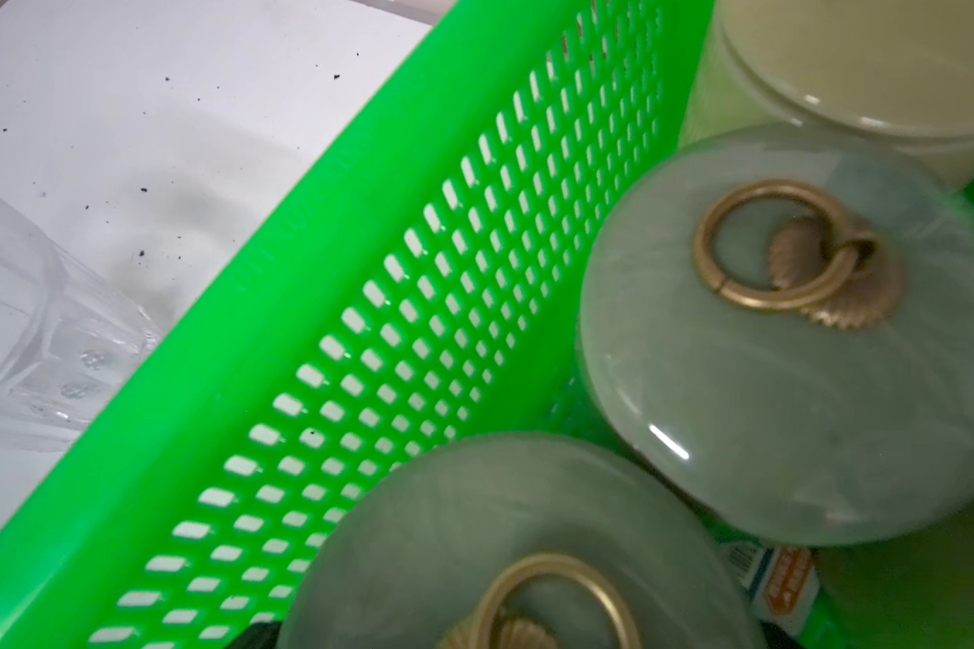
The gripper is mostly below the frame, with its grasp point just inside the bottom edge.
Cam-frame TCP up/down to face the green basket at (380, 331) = up
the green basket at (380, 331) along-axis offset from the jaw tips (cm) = 4
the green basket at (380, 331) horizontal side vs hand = left
